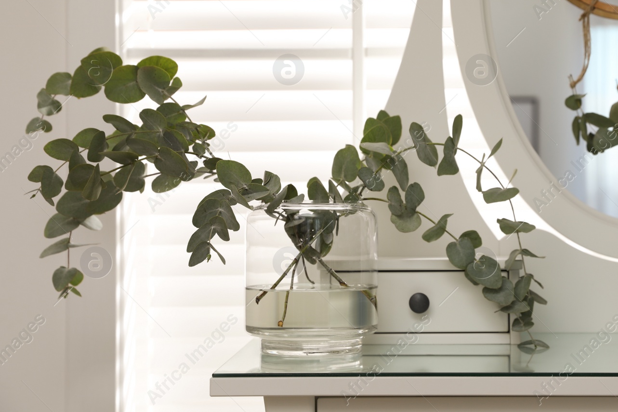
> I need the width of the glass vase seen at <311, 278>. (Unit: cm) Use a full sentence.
The glass vase seen at <311, 278> is approximately 15.5 centimeters in width.
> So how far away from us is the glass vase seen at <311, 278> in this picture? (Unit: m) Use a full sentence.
The camera is separated from the glass vase seen at <311, 278> by 1.083 meters.
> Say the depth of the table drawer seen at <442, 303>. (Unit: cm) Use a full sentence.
The table drawer seen at <442, 303> sits 112.8 centimeters from the camera.
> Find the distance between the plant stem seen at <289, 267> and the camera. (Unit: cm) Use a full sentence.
From the viewpoint of this photo, the plant stem seen at <289, 267> is 102.3 centimeters away.
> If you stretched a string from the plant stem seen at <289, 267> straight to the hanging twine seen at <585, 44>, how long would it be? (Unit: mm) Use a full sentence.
Measured point to point, the plant stem seen at <289, 267> and the hanging twine seen at <585, 44> are 577 millimeters apart.
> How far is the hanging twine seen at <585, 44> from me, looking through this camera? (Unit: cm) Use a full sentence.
From where the picture was taken, the hanging twine seen at <585, 44> is about 128.3 centimeters away.
